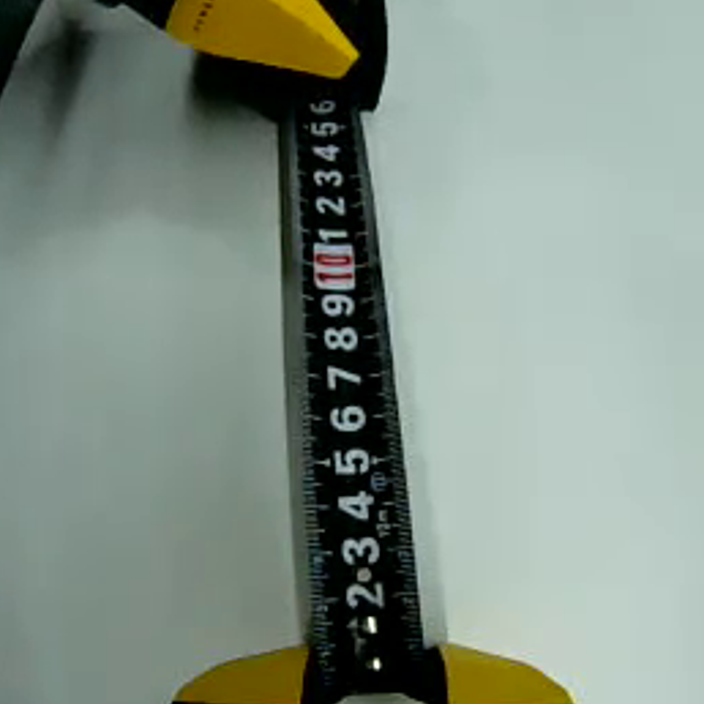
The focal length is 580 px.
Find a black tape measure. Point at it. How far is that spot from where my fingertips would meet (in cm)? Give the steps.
Where the fingertips would meet: at (392, 627), depth ≈ 12.5 cm
Black tape measure: at (364, 620), depth ≈ 10.9 cm
Ahead = object depth − fingertip depth = 10.9 − 12.5 = -1.6 cm
Right of the fingertips ≈ -0.6 cm
Down from the fingertips ≈ -1.0 cm
Total distance = √(ahead² + right² + down²) = √((-1.6)² + (-0.6)² + (-1.0)²) = 2.0 cm
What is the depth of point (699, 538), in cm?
13.3
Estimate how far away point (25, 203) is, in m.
0.17
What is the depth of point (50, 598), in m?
0.13
